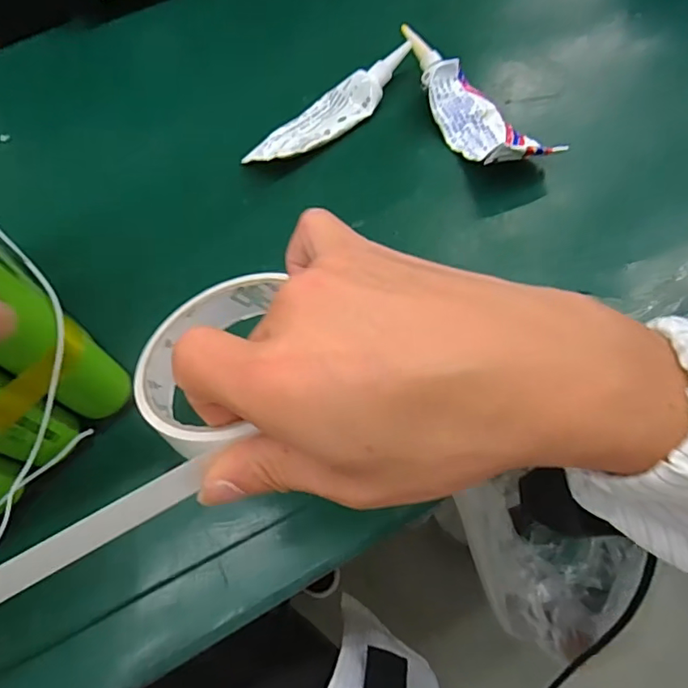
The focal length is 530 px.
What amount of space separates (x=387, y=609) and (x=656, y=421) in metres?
0.895

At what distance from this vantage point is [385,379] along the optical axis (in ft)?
0.457

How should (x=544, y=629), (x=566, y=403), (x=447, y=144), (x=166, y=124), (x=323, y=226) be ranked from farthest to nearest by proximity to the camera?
1. (x=544, y=629)
2. (x=166, y=124)
3. (x=447, y=144)
4. (x=323, y=226)
5. (x=566, y=403)

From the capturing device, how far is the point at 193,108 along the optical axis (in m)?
0.419

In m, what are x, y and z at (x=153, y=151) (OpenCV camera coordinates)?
(-0.142, -0.143, 0.395)

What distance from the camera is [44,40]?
44.3 cm

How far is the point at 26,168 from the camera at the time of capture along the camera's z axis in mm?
387

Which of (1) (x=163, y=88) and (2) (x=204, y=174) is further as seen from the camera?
(1) (x=163, y=88)

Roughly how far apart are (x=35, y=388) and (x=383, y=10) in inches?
17.54

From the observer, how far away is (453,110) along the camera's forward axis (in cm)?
36.8

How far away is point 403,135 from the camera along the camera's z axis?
1.226ft

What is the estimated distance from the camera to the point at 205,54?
1.455 feet

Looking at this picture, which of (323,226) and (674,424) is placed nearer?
(674,424)

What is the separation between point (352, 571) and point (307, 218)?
2.881 ft

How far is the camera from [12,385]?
0.225 m

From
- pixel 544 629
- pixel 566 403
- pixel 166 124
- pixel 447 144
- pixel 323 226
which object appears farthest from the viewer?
pixel 544 629

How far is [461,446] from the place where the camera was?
0.477 feet

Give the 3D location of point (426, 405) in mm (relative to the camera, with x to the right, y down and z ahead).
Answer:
(22, 16, 141)

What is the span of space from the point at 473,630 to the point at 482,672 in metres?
0.058

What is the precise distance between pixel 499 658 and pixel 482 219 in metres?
0.779

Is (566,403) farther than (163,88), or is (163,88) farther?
(163,88)

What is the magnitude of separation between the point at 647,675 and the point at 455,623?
0.290 metres

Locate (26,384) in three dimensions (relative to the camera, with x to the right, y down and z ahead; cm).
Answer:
(-13.8, 1.8, 23.1)
